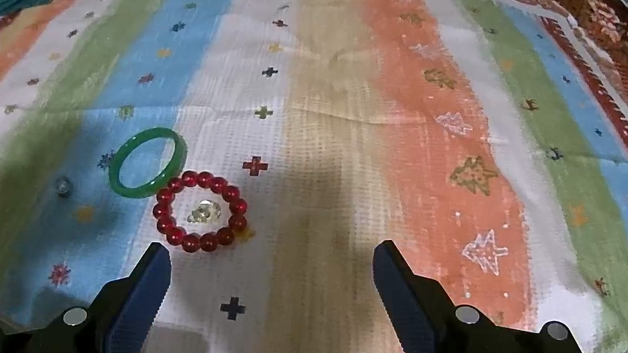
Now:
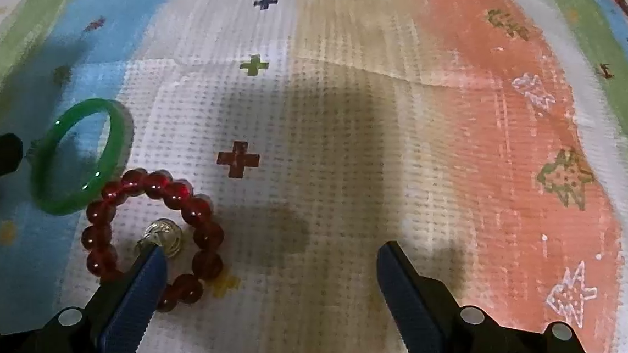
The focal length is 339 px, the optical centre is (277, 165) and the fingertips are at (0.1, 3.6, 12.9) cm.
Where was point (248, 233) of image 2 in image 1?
[260, 206]
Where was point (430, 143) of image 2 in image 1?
[372, 156]
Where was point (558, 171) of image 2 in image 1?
[466, 171]
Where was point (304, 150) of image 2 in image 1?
[294, 161]
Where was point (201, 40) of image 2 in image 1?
[228, 96]
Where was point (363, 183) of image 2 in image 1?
[329, 178]
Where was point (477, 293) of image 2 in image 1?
[404, 241]
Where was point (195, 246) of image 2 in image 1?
[230, 212]
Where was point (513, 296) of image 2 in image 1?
[433, 247]
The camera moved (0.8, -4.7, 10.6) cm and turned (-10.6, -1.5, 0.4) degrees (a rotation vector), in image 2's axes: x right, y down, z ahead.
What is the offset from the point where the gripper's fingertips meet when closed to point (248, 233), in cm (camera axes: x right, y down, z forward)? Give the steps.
Match in image 1: (260, 206)
Lens distortion: small
Without the rotation = (260, 206) rotated by (10.6, 1.5, -0.4) degrees = (269, 143)
Disparity in y = 143 - 233 = -90 px
Pixels from centre = 143 - 165 = -22 px
Depth = (focal length * move down - pixels from centre * move ahead) / disparity = (339 * (-4.7) - (-22) * 10.6) / (-90) = (-1593.3 - (-233.2)) / (-90) = -1360.1 / (-90) = 15.1 cm
Right of the camera = (x - centre x) * depth / focal length = (248 - 277) * 15.1 / 339 = -1.3 cm
Down from the camera = (y - centre y) * depth / focal length = (233 - 165) * 15.1 / 339 = 3.0 cm
Offset = (right, down, depth) - fingertips = (-1.3, 3.0, 15.1) - (0.1, 3.6, 12.9) = (-1.4, -0.6, 2.2) cm
Would the fingertips close on that exact spot? no
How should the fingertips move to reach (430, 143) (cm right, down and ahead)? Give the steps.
Match in image 1: (372, 156)
Lens distortion: small
Without the rotation = (372, 156) rotated by (10.6, 1.5, -0.4) degrees = (384, 91)
Disparity in y = 91 - 143 = -52 px
Pixels from centre = 91 - 165 = -74 px
Depth = (focal length * move down - pixels from centre * move ahead) / disparity = (339 * (-4.7) - (-74) * 10.6) / (-52) = (-1593.3 - (-784.4)) / (-52) = -808.9 / (-52) = 15.6 cm
Right of the camera: about 7.6 cm
Down from the camera: about -1.1 cm
Offset = (right, down, depth) - fingertips = (7.6, -1.1, 15.6) - (0.1, 3.6, 12.9) = (7.5, -4.7, 2.7) cm
Would the fingertips close on that exact spot? no
